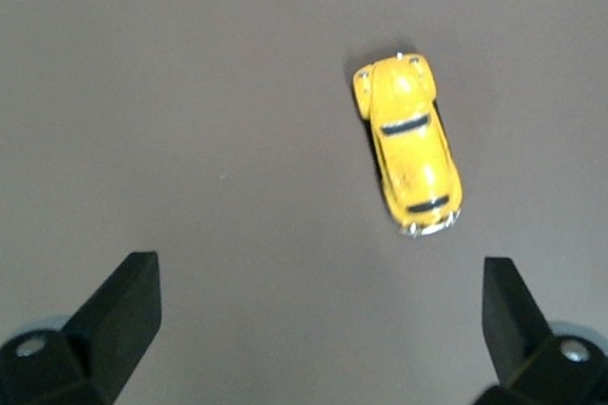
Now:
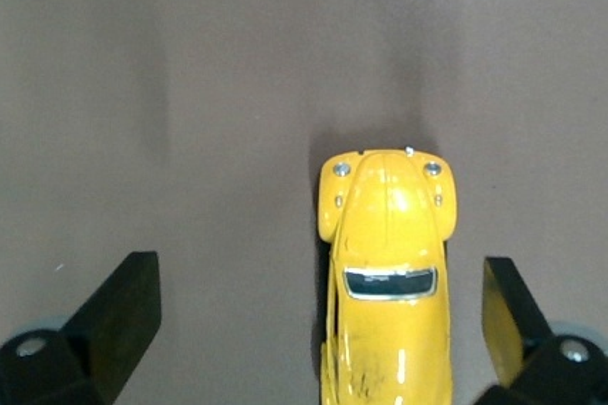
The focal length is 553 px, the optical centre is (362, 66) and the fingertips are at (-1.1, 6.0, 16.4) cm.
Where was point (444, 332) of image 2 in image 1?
[443, 144]
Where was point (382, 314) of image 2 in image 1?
[405, 141]
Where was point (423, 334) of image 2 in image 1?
[430, 146]
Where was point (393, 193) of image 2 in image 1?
[396, 80]
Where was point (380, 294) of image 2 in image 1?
[401, 132]
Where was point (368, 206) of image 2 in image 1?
[383, 90]
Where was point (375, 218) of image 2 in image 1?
[389, 95]
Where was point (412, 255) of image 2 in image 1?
[414, 109]
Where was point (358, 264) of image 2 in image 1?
[385, 121]
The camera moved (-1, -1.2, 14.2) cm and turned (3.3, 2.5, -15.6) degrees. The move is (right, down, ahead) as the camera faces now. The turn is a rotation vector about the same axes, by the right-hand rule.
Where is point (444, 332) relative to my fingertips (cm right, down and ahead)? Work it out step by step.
Same point in image 1: (443, 144)
Lens distortion: small
Corrected for the turn = (443, 144) rotated by (-3.3, -2.5, 15.6) degrees = (391, 192)
Disparity in y = 192 - 332 = -140 px
Pixels from centre = 192 - 66 = 126 px
Depth = (focal length * move down - pixels from centre * move ahead) / disparity = (553 * (-1.2) - 126 * 14.2) / (-140) = (-663.6 - 1789.2) / (-140) = -2452.8 / (-140) = 17.5 cm
Right of the camera = (x - centre x) * depth / focal length = (444 - 362) * 17.5 / 553 = 2.6 cm
Down from the camera = (y - centre y) * depth / focal length = (332 - 66) * 17.5 / 553 = 8.4 cm
From the fingertips = (right, down, depth) - fingertips = (2.6, 8.4, 17.5) - (-1.1, 6.0, 16.4) = (3.7, 2.4, 1.1) cm
Is that point where the fingertips would close? no
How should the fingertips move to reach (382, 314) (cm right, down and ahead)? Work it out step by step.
Same point in image 1: (405, 141)
Lens distortion: small
Corrected for the turn = (405, 141) rotated by (-3.3, -2.5, 15.6) degrees = (355, 179)
Disparity in y = 179 - 314 = -135 px
Pixels from centre = 179 - 66 = 113 px
Depth = (focal length * move down - pixels from centre * move ahead) / disparity = (553 * (-1.2) - 113 * 14.2) / (-135) = (-663.6 - 1604.6) / (-135) = -2268.2 / (-135) = 16.8 cm
Right of the camera = (x - centre x) * depth / focal length = (382 - 362) * 16.8 / 553 = 0.6 cm
Down from the camera = (y - centre y) * depth / focal length = (314 - 66) * 16.8 / 553 = 7.5 cm
From the fingertips = (right, down, depth) - fingertips = (0.6, 7.5, 16.8) - (-1.1, 6.0, 16.4) = (1.7, 1.5, 0.4) cm
Is that point where the fingertips would close? maybe
